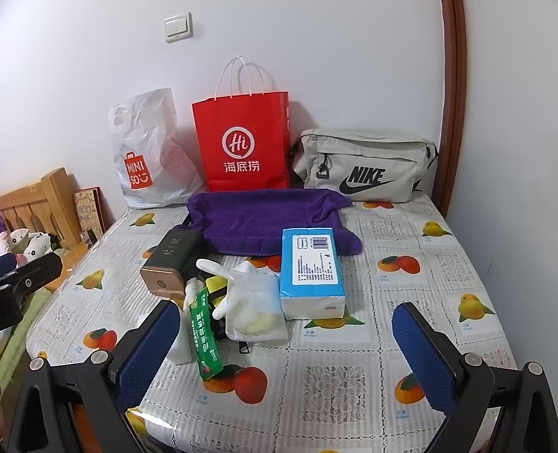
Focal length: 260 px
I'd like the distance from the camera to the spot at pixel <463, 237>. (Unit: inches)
25.0 inches
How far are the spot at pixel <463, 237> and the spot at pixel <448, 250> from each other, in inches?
10.3 inches
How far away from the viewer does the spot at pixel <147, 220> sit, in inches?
25.4 inches
